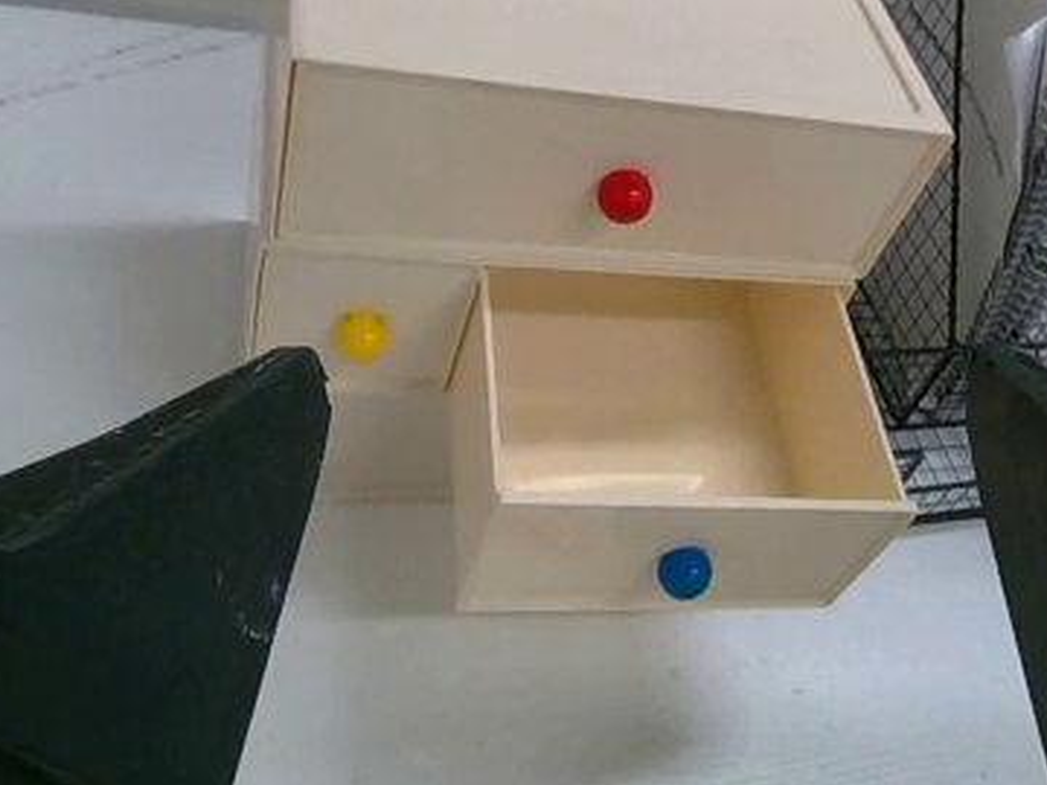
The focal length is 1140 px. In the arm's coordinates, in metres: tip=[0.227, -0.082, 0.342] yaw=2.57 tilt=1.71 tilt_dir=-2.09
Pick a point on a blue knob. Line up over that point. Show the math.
Blue knob: pixel (684, 571)
Spot straight below the gripper: below the image
Offset right in the image ≈ 0.080 m
Offset up in the image ≈ 0.114 m
Image right, in the arm's axes = (cos(yaw), sin(yaw)) = (cos(2.57), sin(2.57)) = (-0.841, 0.541)
Image up, in the arm's axes = (-sin(yaw), cos(yaw)) = (-0.541, -0.841)
Move = offset right × image right + offset up × image up = 0.080 × (-0.841, 0.541) + 0.114 × (-0.541, -0.841) = (-0.129, -0.053) m
Target = tip + move = (0.227, -0.082) + (-0.129, -0.053) = (0.098, -0.135) m
Length of the move = √((-0.129)² + (-0.053)²) = 0.139 m
Already lined up (within 0.02 m)? 0.139 ≥ 0.02, so no
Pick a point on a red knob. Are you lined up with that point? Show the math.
Red knob: pixel (626, 199)
Spot straight below the gripper: below the image
Offset right in the image ≈ 0.030 m
Offset up in the image ≈ 0.195 m
Image right, in the arm's axes = (cos(yaw), sin(yaw)) = (cos(2.57), sin(2.57)) = (-0.841, 0.541)
Image up, in the arm's axes = (-sin(yaw), cos(yaw)) = (-0.541, -0.841)
Move = offset right × image right + offset up × image up = 0.030 × (-0.841, 0.541) + 0.195 × (-0.541, -0.841) = (-0.131, -0.148) m
Target = tip + move = (0.227, -0.082) + (-0.131, -0.148) = (0.096, -0.230) m
Length of the move = √((-0.131)² + (-0.148)²) = 0.198 m
Lined up (within 0.02 m)? 0.198 ≥ 0.02, so no
